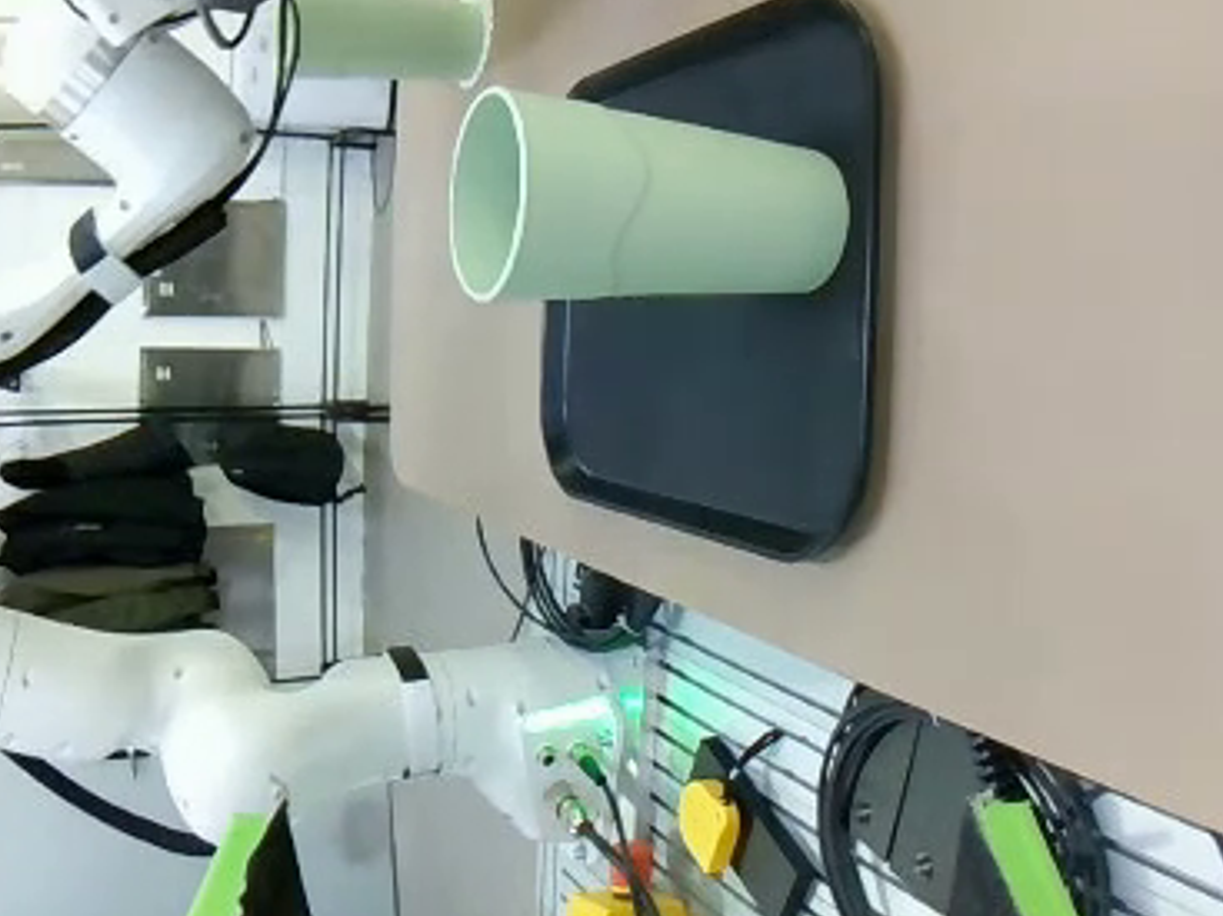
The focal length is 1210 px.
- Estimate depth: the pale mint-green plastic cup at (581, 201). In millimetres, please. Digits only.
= 449
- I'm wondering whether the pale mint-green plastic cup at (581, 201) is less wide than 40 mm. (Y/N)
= N
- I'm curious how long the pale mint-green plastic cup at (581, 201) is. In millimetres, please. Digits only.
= 171
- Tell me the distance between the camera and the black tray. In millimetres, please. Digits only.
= 633
